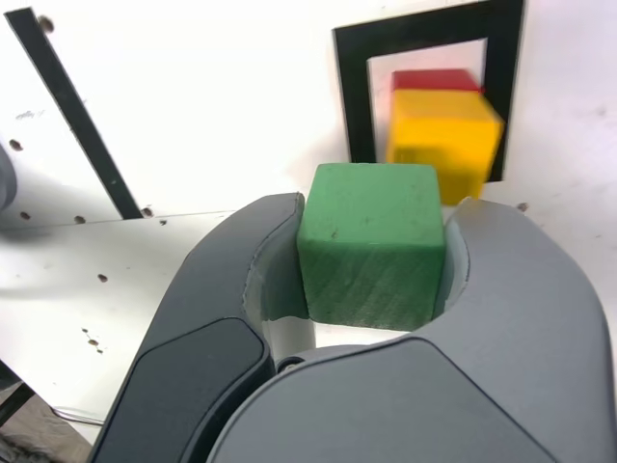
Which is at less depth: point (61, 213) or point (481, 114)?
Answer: Point (481, 114).
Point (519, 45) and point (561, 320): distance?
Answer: 19.0 centimetres.
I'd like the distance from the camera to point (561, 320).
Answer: 6.3 centimetres.
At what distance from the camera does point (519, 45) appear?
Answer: 19.8 centimetres.
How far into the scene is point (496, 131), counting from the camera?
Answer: 14.8 centimetres.
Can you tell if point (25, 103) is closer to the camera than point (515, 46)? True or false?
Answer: False.
